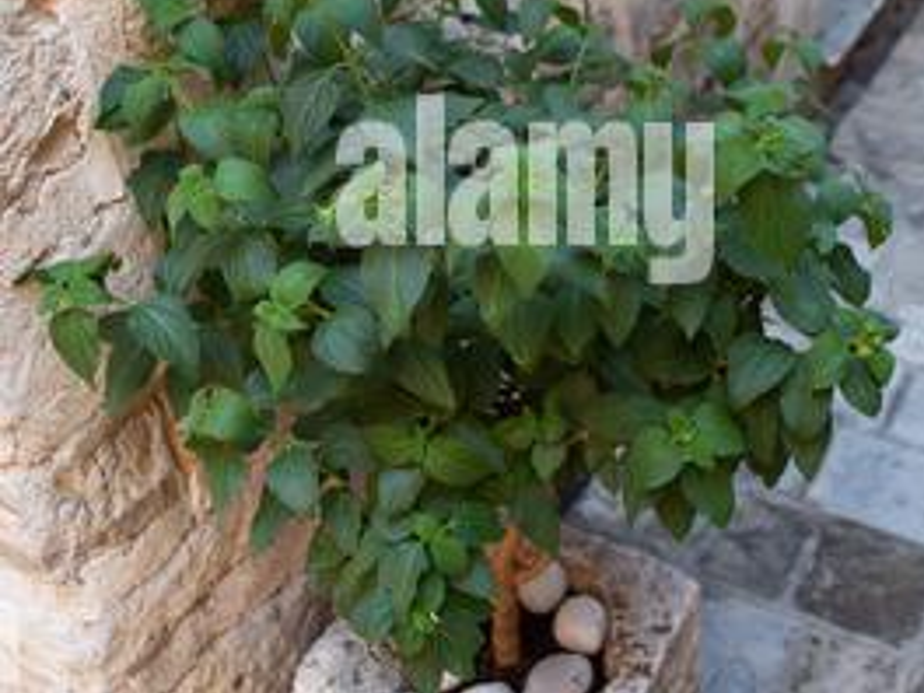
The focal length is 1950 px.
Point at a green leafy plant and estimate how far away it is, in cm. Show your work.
Location: (460, 327)
Edge pixels: (40, 271), (887, 362)
Apparent span = √((887 − 40)² + (362 − 271)²) = 852 px
Physical span ≈ 68.2 cm
Depth = focal length × physical span / apparent span = 1950 × 68.2 / 852 = 156.1 cm
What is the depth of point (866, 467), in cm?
249.8
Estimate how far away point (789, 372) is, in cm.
154.3
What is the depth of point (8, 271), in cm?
149.6
